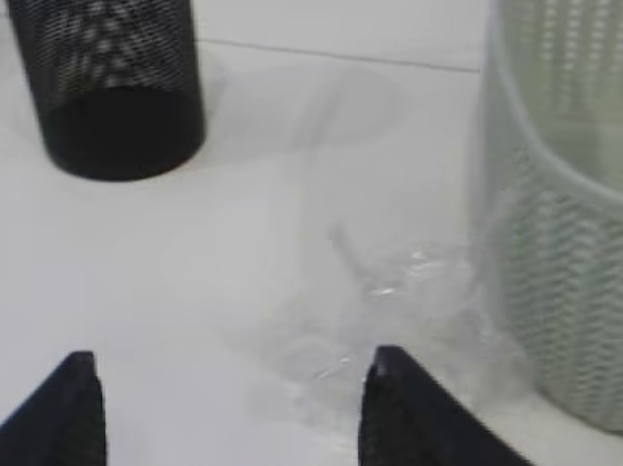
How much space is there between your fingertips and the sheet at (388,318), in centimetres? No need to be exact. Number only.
16
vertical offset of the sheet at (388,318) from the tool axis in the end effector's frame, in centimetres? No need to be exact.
7 down
